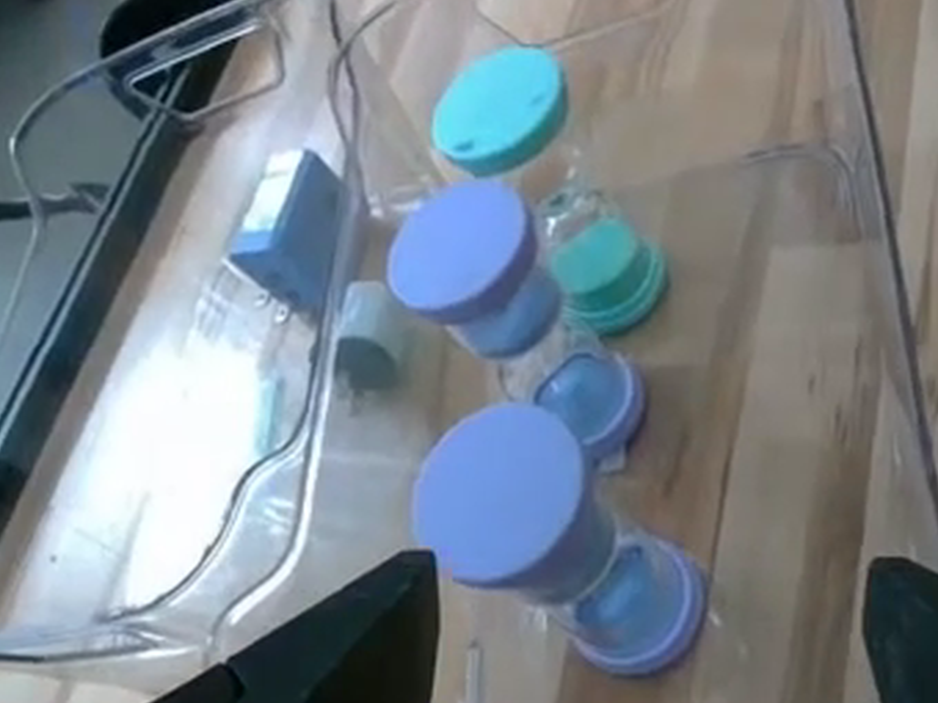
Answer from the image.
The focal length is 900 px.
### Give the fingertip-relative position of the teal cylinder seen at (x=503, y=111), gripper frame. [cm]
3.0 cm to the left / 6.0 cm up / 18.8 cm forward.

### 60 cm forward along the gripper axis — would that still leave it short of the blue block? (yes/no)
No.

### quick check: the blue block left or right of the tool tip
Left.

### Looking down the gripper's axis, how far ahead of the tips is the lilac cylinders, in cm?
Roughly 9.0 cm.

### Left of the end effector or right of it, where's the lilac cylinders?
Left.

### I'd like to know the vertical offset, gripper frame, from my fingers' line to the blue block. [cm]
1.9 cm up.

